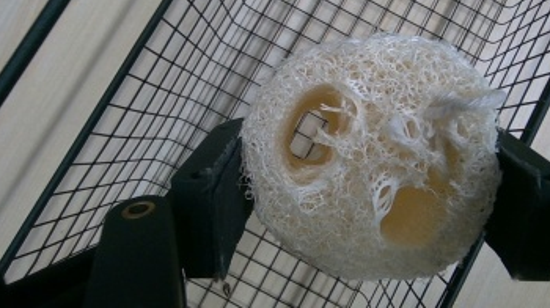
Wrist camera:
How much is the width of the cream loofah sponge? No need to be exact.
2 in
